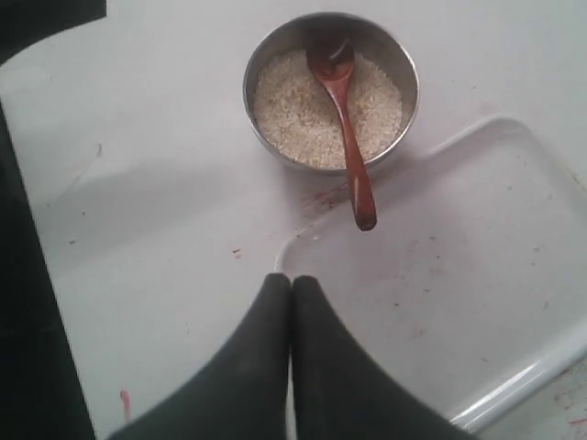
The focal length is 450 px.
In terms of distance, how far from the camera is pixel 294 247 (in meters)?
0.38

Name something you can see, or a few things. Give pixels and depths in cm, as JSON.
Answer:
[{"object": "spoon", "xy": [353, 155], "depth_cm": 32.5}]

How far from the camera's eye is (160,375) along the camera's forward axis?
0.36m

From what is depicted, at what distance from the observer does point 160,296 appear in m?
0.38

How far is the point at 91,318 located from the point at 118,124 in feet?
0.58

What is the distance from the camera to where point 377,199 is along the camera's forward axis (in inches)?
15.40

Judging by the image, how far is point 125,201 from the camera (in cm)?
40.5

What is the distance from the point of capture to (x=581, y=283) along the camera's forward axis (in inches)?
14.18

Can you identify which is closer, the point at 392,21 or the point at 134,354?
the point at 134,354

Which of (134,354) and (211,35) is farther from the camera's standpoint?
(211,35)

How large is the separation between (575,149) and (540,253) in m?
0.10

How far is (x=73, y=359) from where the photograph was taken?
1.205ft

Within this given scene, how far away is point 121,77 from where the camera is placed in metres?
0.44

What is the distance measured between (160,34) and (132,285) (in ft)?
0.82

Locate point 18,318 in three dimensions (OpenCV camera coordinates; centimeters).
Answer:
(-22.7, 9.8, 37.8)

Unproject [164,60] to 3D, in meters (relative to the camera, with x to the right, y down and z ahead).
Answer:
(-0.126, -0.138, 0.448)

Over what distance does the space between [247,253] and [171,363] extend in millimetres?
105
